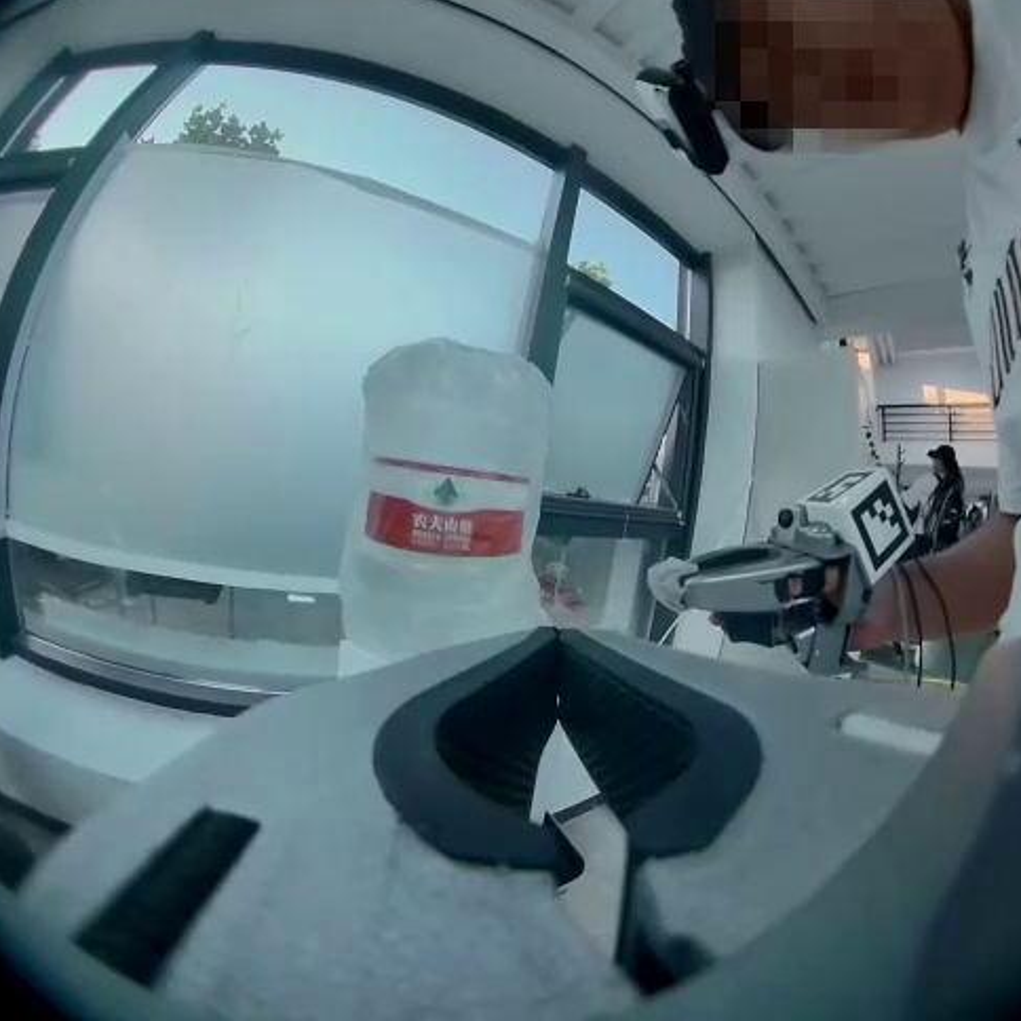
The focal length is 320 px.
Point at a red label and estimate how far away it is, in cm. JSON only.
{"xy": [397, 524], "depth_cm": 33.5}
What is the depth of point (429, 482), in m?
0.33
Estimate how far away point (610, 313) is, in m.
1.13
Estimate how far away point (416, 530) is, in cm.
33.4
